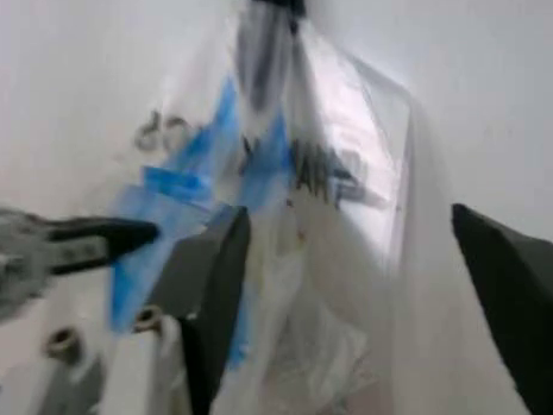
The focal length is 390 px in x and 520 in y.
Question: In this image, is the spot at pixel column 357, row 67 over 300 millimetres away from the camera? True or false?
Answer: True

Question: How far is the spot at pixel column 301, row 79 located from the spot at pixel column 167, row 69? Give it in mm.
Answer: About 193 millimetres.

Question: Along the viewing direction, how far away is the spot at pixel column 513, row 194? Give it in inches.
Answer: About 14.4 inches.

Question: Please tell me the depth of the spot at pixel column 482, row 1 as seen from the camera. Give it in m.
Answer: The camera is 0.350 metres from the spot at pixel column 482, row 1.

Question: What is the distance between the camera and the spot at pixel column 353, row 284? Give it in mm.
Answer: Looks like 383 millimetres.

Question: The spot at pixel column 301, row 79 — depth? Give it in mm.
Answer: 397 millimetres from the camera.

